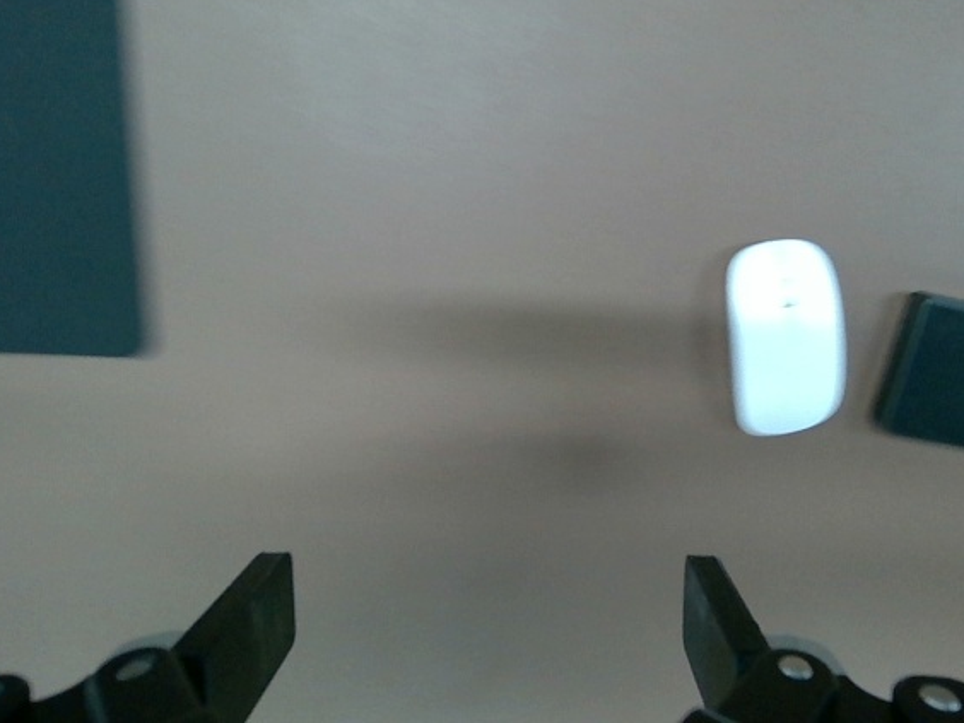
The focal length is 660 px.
what's the in-plane offset to the mouse at [787, 335] from the tool tip's line
(Unit: cm) Use signs: + is left and up.
[-14.7, 3.7]
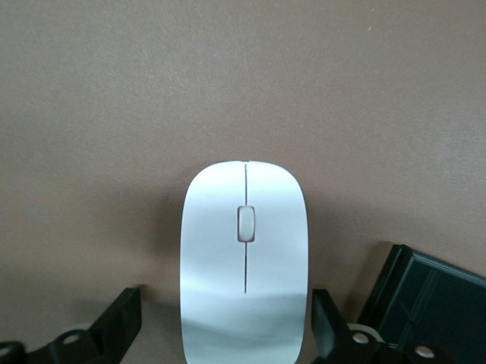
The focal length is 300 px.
what's the in-plane offset to the mouse at [244, 262] from the tool tip's line
(Unit: cm) Use signs: + is left and up.
[-1.0, 3.1]
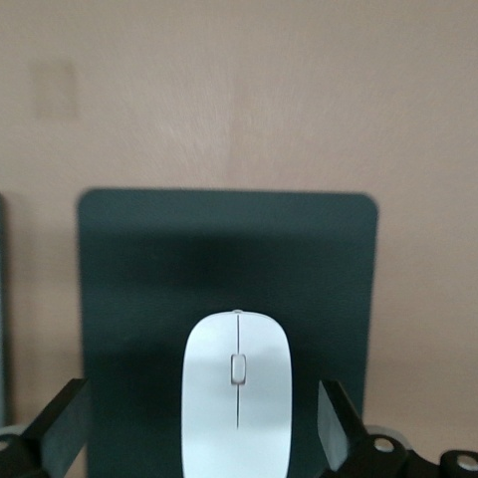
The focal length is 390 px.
what's the in-plane offset to the mouse at [238, 399] from the tool tip's line
(Unit: cm) Count left and up as positive.
[-1.5, -2.5]
